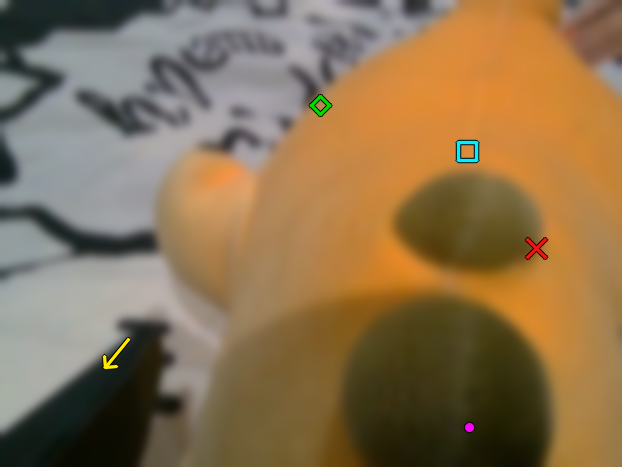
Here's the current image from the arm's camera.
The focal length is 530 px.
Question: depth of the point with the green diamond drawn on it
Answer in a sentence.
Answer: Measured from the camera, the point with the green diamond drawn on it is 140 millimetres away.

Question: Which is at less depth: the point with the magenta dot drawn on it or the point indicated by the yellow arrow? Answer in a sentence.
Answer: Looking at the point with the magenta dot drawn on it and the point indicated by the yellow arrow, the camera sits closer to the point with the magenta dot drawn on it.

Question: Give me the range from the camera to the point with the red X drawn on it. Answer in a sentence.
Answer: In this image, the depth of the point with the red X drawn on it is roughly 71 millimetres.

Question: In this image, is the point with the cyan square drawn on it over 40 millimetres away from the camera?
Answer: Yep

